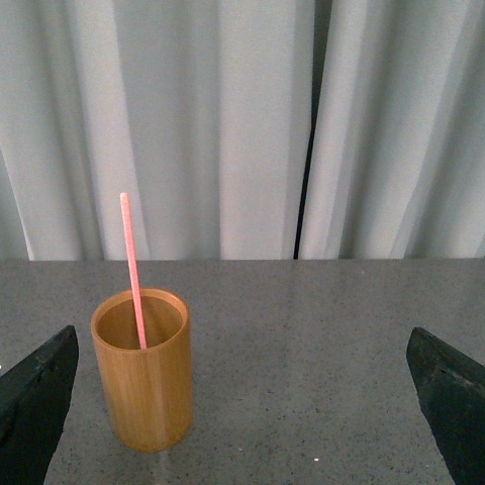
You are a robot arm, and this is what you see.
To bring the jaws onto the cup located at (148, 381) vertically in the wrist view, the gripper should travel 7 inches down.
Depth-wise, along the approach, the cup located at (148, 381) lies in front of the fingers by 6 inches.
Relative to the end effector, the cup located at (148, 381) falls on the left.
